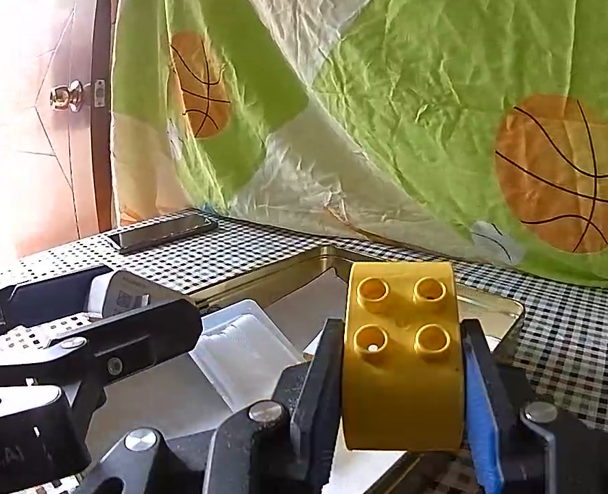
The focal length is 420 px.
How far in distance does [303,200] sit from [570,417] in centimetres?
51.0

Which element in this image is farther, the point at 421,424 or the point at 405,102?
the point at 405,102

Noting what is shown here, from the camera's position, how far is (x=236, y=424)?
0.08 m

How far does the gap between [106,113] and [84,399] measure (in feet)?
2.59

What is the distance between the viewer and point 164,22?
1.988ft

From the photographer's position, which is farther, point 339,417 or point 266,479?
point 339,417

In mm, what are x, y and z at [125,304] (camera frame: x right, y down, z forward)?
(-66, 21, 143)

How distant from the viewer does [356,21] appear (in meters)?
0.43

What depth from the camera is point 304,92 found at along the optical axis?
0.52 m

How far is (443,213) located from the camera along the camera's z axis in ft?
1.50

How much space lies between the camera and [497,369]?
88mm

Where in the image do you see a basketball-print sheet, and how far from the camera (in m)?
[463,25], 0.365 m

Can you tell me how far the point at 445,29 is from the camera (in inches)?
14.87

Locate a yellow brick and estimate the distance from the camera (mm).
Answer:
(403, 361), 101 mm

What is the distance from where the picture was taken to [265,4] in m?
0.49

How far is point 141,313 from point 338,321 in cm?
6.1

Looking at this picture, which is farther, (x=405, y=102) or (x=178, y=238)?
(x=178, y=238)

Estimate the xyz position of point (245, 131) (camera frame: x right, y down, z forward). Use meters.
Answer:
(-0.086, -0.160, 0.577)

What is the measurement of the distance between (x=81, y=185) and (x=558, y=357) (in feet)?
2.92
